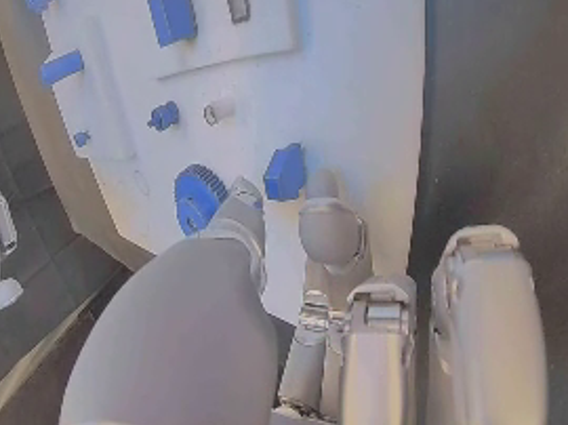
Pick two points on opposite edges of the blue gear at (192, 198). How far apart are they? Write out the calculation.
True size: about 3.9 cm
Edge pixels: (177, 214), (216, 175)
Size in the image = sqrt((216 - 177)^2 + (214 - 175)^2) = 55 px
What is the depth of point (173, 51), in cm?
14.5
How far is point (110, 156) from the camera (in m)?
0.248
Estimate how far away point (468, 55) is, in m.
0.080
